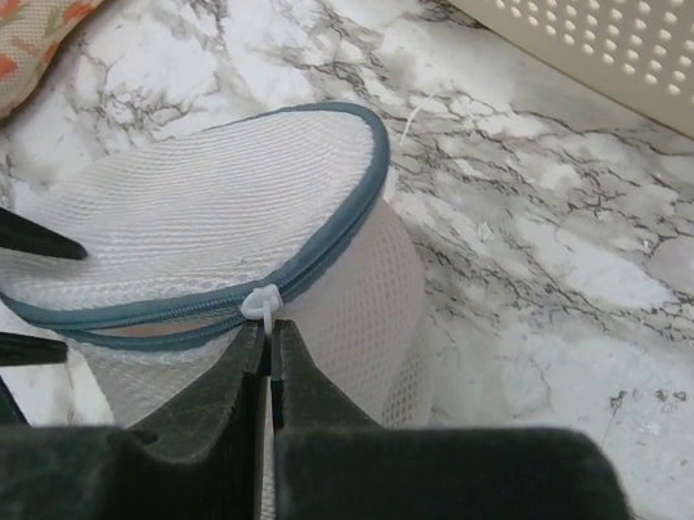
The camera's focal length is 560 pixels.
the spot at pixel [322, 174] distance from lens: 7.2 inches
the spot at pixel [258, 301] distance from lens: 5.5 inches
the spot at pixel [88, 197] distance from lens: 8.1 inches
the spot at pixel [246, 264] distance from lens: 6.0 inches
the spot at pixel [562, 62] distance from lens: 11.6 inches
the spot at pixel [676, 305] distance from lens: 10.4 inches
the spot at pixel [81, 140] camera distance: 16.0 inches
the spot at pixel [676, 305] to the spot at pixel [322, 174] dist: 7.2 inches
